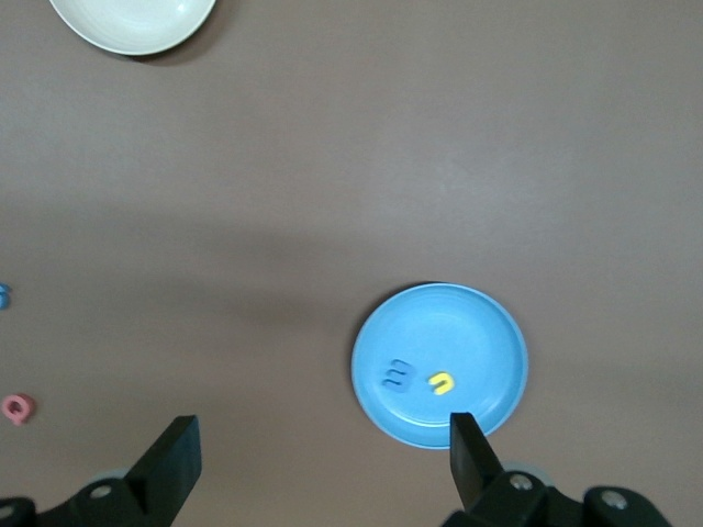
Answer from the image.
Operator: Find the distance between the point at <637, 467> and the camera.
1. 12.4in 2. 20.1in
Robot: 2
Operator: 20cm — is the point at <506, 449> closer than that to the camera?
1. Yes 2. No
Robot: 2
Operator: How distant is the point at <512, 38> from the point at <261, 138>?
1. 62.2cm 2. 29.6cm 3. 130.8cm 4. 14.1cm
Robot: 2
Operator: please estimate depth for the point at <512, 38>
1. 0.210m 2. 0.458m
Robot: 2
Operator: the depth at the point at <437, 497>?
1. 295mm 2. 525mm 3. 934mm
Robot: 2
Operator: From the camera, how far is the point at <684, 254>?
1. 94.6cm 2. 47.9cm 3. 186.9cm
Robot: 2
